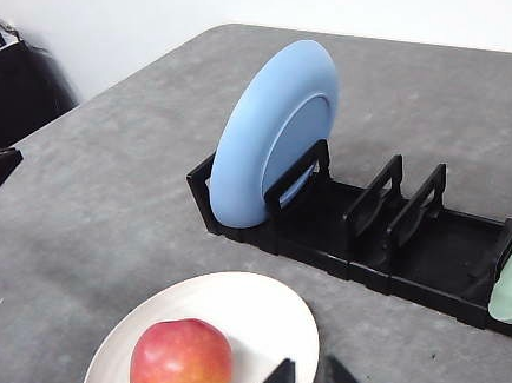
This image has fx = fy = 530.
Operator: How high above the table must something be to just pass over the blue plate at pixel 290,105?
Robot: 18.6 centimetres
